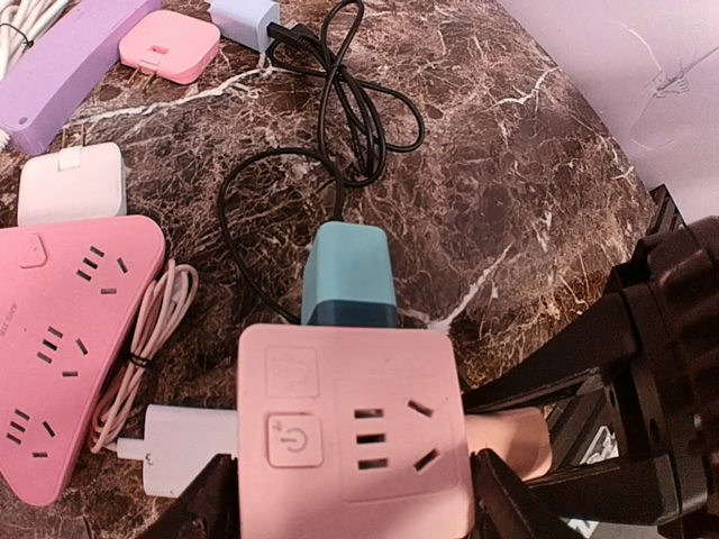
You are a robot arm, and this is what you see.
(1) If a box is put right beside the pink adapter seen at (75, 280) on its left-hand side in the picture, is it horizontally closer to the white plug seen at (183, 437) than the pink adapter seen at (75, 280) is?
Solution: no
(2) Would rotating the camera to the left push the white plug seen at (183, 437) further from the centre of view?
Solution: no
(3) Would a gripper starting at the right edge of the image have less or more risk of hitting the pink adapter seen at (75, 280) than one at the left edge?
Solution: less
